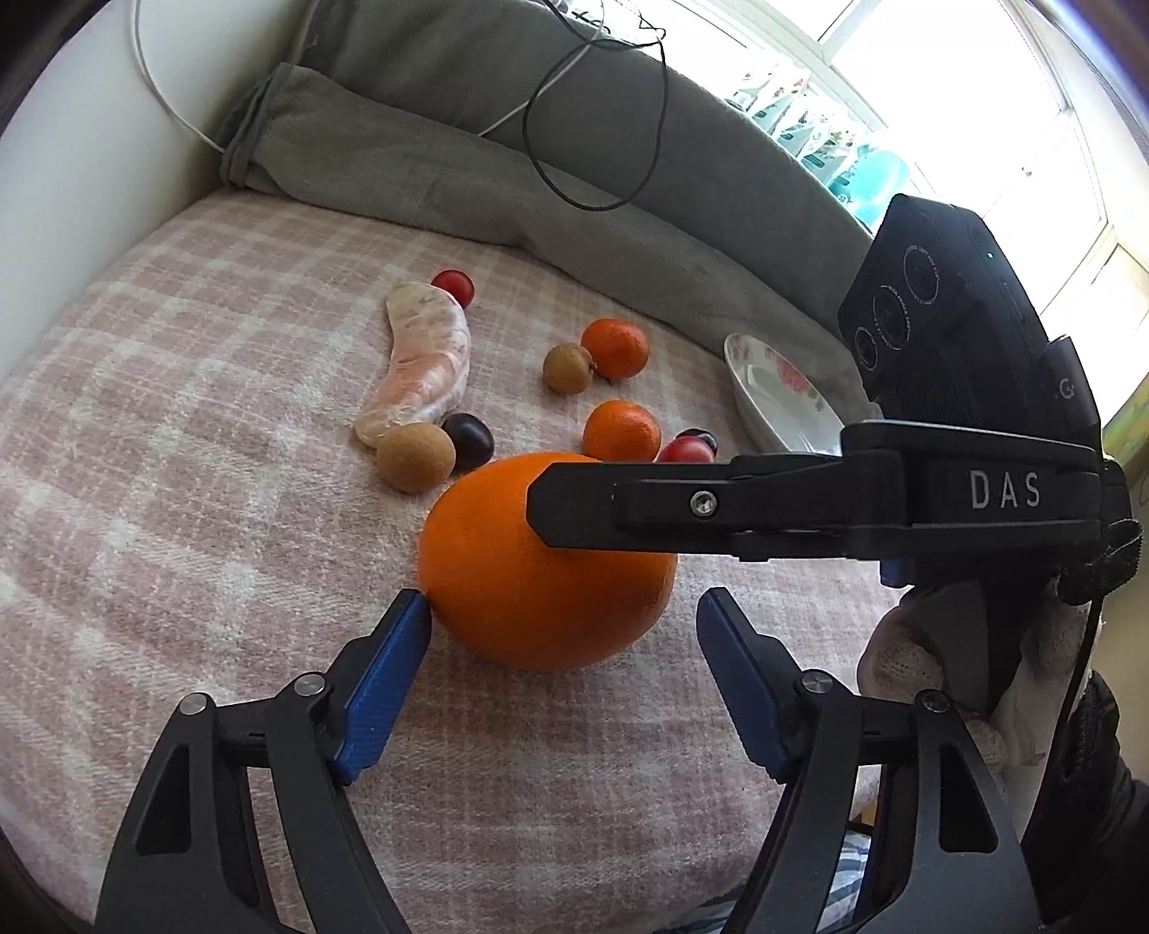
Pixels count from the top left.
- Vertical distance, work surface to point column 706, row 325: 21 mm
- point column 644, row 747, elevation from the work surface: 0 mm
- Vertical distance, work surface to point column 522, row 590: 46 mm
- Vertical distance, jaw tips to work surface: 25 mm
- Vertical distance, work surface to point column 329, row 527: 0 mm
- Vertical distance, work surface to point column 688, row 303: 30 mm
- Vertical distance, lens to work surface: 134 mm
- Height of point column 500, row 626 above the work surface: 36 mm
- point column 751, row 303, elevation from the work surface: 56 mm
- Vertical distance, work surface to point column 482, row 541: 45 mm
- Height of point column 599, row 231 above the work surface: 47 mm
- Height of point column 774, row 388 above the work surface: 16 mm
